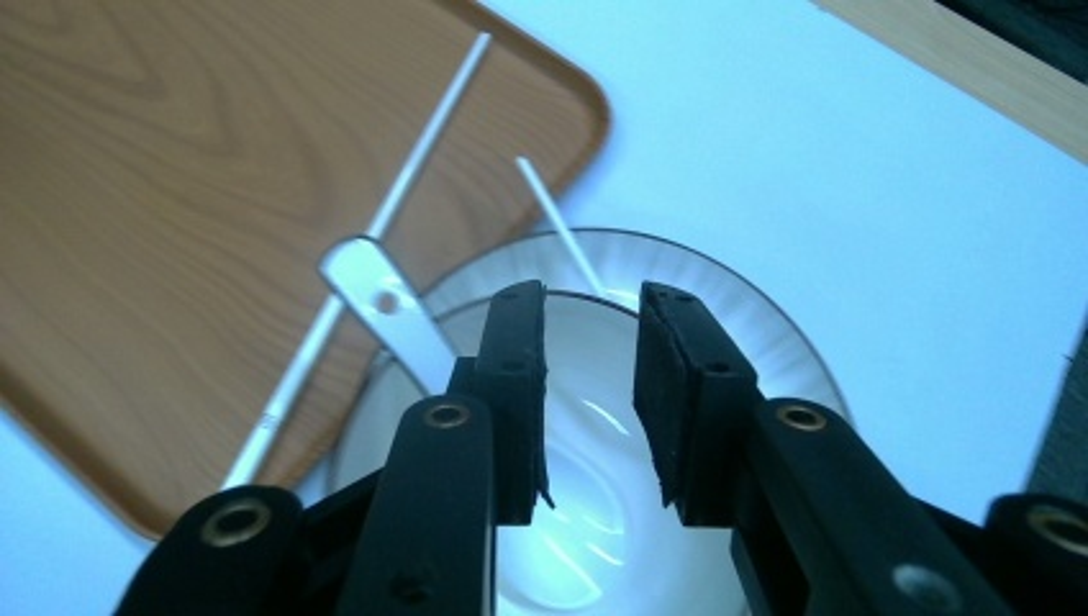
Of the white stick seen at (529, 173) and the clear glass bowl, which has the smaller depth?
The clear glass bowl
